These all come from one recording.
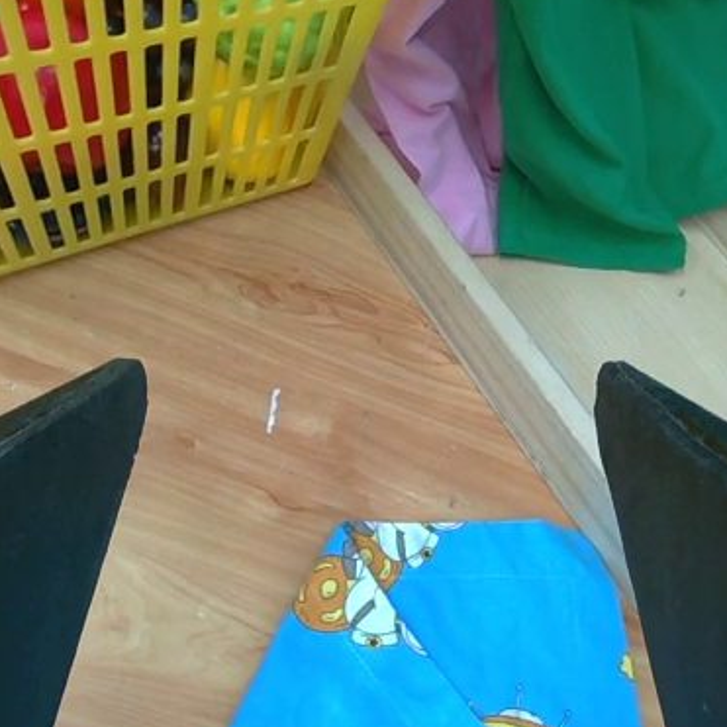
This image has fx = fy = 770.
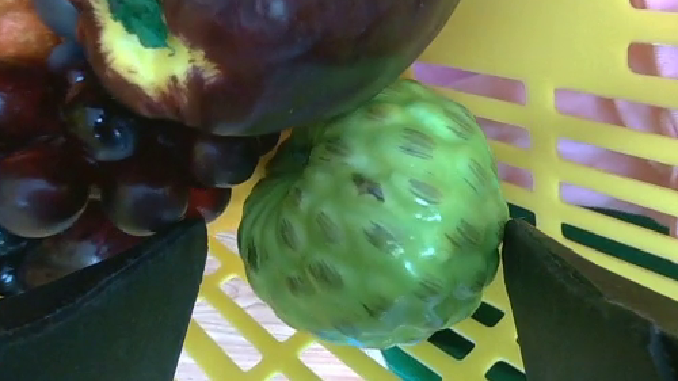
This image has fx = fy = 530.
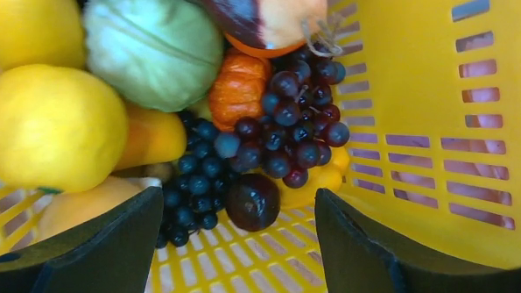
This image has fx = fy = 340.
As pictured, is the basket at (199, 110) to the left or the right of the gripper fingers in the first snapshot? left
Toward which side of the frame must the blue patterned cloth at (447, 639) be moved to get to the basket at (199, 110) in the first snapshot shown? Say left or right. left
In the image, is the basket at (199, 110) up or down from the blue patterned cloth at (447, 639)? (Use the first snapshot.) up
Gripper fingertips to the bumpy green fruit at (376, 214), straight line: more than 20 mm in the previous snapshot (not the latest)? yes
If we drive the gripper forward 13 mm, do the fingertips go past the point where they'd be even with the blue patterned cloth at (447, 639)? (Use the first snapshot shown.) no
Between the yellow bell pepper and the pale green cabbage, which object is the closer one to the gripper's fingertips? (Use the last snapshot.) the pale green cabbage
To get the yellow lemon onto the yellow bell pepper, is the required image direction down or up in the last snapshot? down
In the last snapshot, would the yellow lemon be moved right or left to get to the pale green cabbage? right
